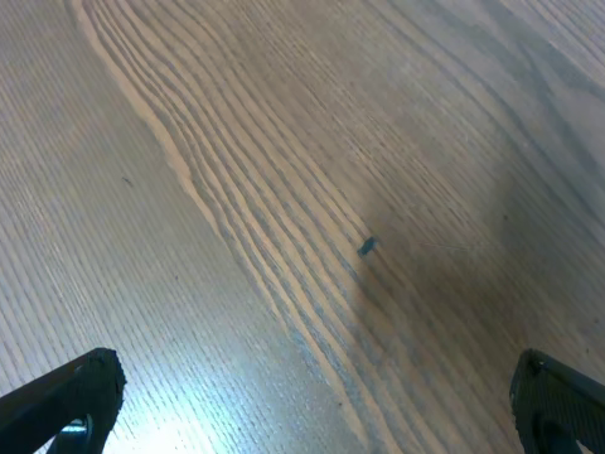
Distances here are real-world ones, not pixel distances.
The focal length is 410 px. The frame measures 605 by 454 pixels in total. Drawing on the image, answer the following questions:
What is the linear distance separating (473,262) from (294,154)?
140 millimetres

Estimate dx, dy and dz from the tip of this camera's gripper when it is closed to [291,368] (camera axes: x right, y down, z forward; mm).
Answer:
(-7, 52, 152)

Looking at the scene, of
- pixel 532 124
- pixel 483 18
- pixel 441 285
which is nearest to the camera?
pixel 441 285

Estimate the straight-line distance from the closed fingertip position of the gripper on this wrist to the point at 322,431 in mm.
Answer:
165

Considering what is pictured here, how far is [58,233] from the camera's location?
0.911ft

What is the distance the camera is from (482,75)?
30.3 cm

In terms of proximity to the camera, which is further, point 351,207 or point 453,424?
point 351,207

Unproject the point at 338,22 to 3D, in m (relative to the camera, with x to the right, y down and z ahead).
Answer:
(0.028, -0.162, 0.322)

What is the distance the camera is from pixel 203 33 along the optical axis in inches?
12.71

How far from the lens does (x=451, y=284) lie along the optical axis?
0.849 feet

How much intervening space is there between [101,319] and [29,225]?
0.087m

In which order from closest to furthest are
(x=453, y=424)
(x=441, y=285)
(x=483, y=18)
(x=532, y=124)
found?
1. (x=453, y=424)
2. (x=441, y=285)
3. (x=532, y=124)
4. (x=483, y=18)

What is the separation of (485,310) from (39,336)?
0.281 m

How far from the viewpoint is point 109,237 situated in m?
0.276

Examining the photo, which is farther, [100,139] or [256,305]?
[100,139]

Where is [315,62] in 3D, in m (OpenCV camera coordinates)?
(0.010, -0.125, 0.311)

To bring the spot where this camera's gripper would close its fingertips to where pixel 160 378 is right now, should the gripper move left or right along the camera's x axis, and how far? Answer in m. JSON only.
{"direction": "left", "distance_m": 0.086}

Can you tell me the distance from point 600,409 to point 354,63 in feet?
0.953

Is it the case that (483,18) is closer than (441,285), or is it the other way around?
(441,285)

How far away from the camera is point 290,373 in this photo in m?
0.247

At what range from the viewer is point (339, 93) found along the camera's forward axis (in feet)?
0.992

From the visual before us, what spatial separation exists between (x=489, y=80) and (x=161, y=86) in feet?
0.806

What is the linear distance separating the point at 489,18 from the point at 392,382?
28.4cm

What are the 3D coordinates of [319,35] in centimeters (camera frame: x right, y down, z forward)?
(1.3, -14.9, 31.8)

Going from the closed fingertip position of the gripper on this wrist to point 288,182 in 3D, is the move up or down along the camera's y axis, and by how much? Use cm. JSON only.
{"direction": "up", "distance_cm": 6.5}

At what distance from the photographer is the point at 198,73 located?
0.312 m

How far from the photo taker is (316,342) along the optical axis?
251 mm
